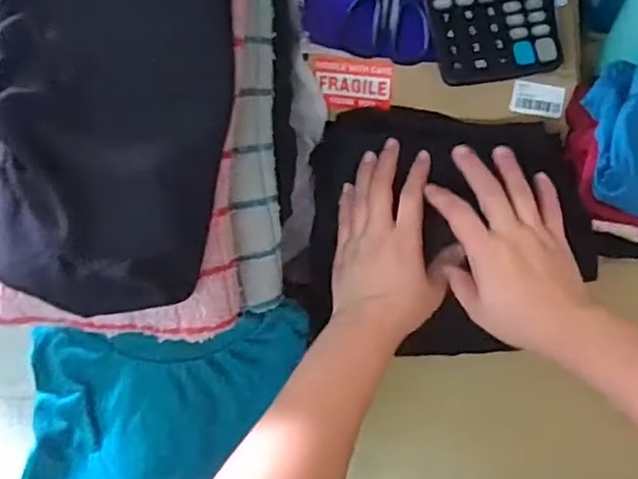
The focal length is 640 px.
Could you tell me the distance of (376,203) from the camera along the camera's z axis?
1.759 feet

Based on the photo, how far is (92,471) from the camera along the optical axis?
0.58 metres

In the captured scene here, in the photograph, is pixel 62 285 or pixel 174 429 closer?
pixel 62 285

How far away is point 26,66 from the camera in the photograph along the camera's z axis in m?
0.43

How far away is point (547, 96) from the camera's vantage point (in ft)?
1.94

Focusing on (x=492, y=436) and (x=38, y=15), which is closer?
(x=38, y=15)

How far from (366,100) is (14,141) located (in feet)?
1.01

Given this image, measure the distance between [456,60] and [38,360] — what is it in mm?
462

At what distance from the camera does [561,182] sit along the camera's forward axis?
0.54 meters

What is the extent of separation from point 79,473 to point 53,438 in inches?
1.52

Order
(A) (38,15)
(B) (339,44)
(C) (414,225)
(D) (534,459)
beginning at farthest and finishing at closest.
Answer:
1. (D) (534,459)
2. (B) (339,44)
3. (C) (414,225)
4. (A) (38,15)

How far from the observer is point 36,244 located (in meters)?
0.47

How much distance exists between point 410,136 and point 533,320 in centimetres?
20.6

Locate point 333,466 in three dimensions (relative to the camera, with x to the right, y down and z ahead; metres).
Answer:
(0.011, 0.145, 0.417)

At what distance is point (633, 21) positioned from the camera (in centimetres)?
51.8

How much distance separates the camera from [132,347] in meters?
0.59

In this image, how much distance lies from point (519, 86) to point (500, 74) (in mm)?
41

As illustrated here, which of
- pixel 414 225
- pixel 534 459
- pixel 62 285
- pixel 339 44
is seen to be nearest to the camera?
pixel 62 285

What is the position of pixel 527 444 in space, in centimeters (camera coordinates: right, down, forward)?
(21.7, 21.1, 64.5)

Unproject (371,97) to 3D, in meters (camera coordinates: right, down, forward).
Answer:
(0.052, -0.139, 0.610)

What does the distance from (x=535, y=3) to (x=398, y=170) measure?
21.5 cm

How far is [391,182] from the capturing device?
53.7cm

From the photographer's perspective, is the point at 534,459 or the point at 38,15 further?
the point at 534,459
